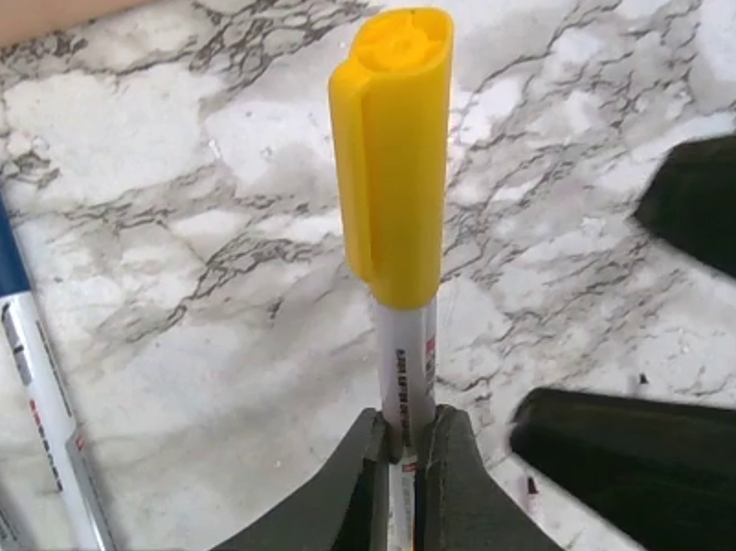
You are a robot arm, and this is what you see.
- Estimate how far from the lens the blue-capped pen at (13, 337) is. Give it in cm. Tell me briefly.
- I'd say 22.4 centimeters.
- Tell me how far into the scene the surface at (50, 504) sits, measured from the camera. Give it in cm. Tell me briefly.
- The surface at (50, 504) sits about 23.2 centimeters away.
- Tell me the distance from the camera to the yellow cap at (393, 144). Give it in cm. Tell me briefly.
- Approximately 8.3 centimeters.
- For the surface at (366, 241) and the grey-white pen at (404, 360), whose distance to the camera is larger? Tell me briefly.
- The grey-white pen at (404, 360) is more distant.
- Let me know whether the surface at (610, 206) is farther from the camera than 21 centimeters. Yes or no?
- yes
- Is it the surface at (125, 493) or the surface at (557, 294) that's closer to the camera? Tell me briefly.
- That would be the surface at (125, 493).
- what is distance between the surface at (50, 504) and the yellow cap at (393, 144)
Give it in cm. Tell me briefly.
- Somewhere around 20.1 centimeters.
